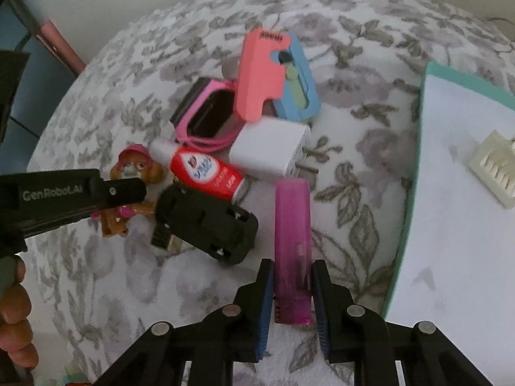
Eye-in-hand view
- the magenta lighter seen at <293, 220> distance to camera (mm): 123
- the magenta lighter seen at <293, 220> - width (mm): 18
